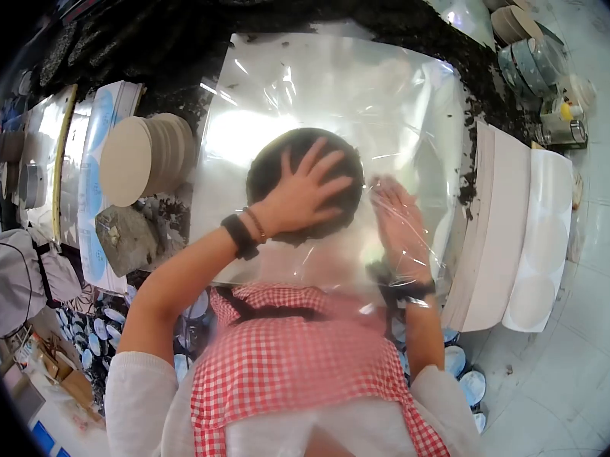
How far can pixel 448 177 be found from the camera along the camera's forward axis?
42.6 centimetres

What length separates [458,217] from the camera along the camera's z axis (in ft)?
1.413

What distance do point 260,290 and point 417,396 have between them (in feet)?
1.002

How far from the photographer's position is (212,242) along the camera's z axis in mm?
289

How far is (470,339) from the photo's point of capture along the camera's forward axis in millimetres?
761

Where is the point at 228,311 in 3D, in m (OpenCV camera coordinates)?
(-0.139, 0.148, 0.388)

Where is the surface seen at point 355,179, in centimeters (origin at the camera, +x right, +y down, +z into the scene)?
(7.4, -7.3, 33.7)

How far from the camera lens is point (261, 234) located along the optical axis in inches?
12.35

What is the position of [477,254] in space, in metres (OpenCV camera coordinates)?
(0.387, 0.058, 0.422)

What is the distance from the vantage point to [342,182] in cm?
33.9

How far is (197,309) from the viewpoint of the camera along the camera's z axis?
0.757m

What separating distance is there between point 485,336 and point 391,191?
85.3cm

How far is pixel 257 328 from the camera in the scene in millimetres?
233

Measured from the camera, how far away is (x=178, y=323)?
0.779 meters
